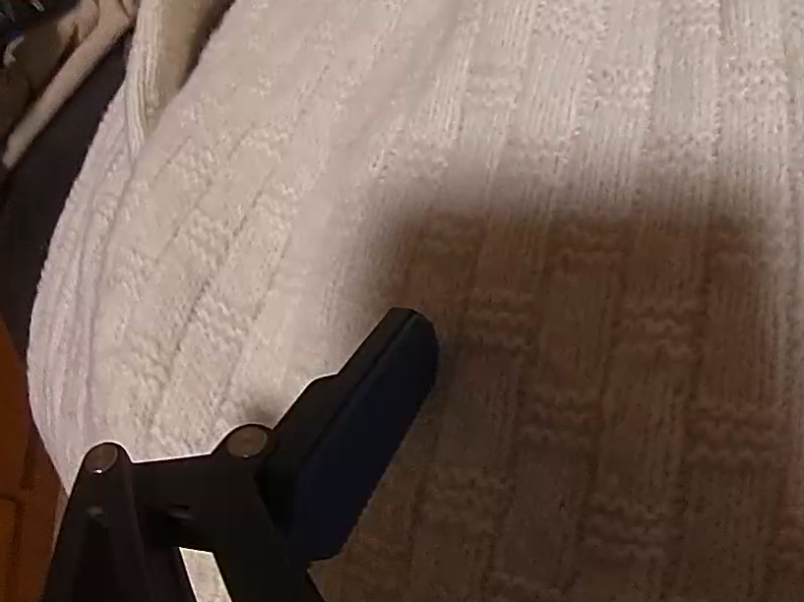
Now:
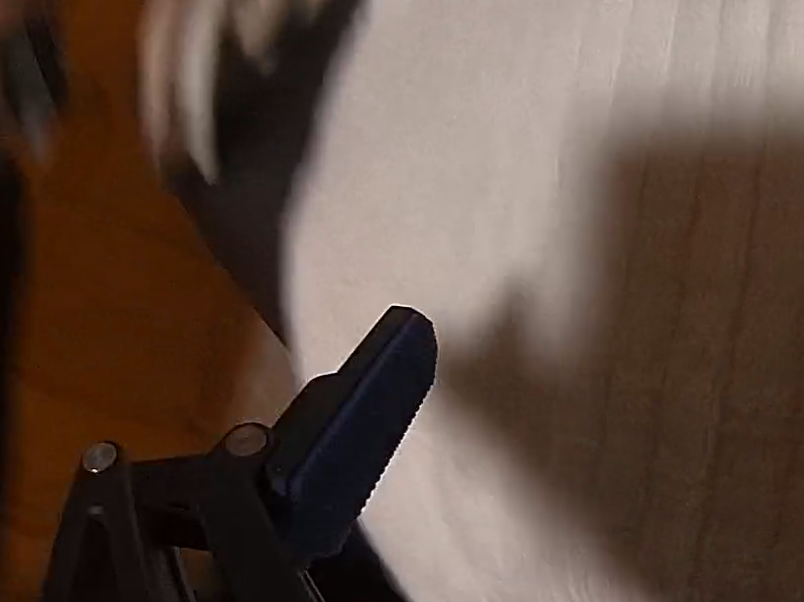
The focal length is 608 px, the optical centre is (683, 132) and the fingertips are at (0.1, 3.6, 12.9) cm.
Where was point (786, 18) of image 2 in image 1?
out of view
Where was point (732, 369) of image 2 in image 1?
[697, 378]
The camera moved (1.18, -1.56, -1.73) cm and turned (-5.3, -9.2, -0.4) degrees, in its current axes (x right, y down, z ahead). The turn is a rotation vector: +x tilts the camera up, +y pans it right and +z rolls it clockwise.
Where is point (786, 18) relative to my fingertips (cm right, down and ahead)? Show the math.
In image 1: out of view, so can't triangulate
Depth ≈ 18.1 cm
Right of the camera = (x - centre x) · depth / focal length = (786 - 683) · 18.1 / 608 = 3.1 cm
Down from the camera = (y - centre y) · depth / focal length = (18 - 132) · 18.1 / 608 = -3.4 cm
Offset = (right, down, depth) - fingertips = (3.1, -3.4, 18.1) - (0.1, 3.6, 12.9) = (3.0, -7.0, 5.2) cm
Between the fingers? no
